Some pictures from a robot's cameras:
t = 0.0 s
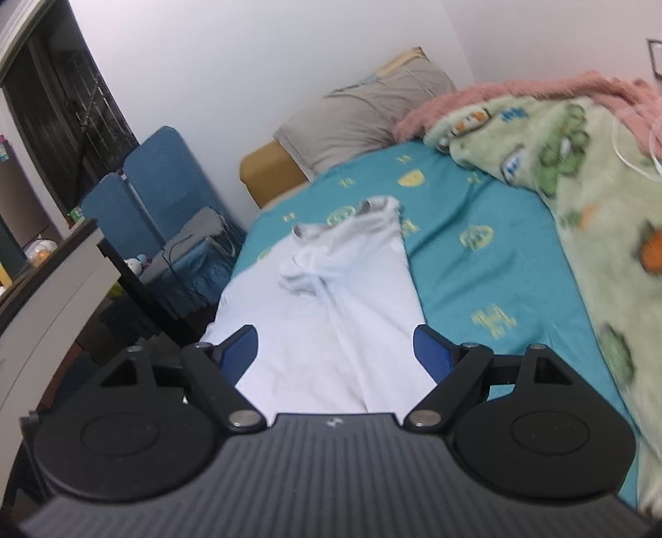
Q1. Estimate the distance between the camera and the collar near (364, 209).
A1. Around 0.611 m.

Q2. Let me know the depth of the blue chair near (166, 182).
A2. Around 1.283 m.

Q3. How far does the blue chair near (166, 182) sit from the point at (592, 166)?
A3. Around 1.543 m.

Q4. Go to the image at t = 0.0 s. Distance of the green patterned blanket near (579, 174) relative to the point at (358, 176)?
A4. Around 0.611 m.

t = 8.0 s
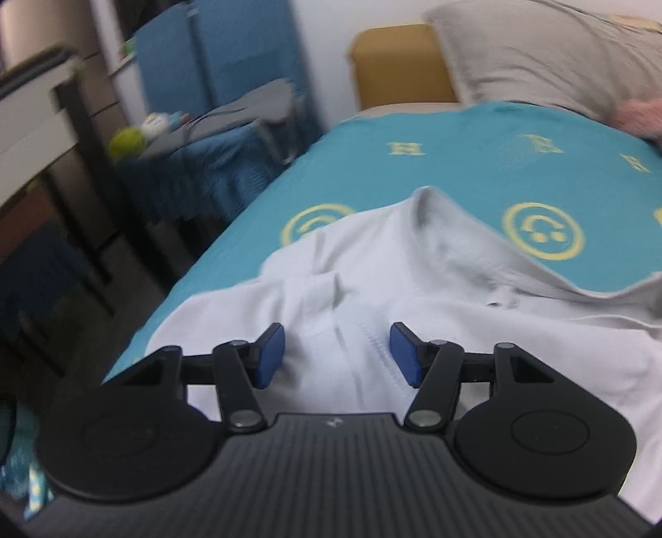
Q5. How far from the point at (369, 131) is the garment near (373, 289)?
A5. Around 0.317 m.

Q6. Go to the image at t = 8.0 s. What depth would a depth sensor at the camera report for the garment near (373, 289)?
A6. Around 0.169 m.

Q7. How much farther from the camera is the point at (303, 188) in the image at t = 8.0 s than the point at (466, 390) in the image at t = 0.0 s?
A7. 0.256 m.

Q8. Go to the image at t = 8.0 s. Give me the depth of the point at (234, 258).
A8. Around 0.257 m.

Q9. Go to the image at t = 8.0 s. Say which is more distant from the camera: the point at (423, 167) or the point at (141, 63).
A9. The point at (141, 63).

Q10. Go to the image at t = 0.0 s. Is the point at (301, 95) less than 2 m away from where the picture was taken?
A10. Yep.

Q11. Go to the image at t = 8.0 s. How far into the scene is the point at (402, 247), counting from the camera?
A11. Around 0.182 m.

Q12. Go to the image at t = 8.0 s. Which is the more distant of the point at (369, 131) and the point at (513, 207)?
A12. The point at (369, 131).

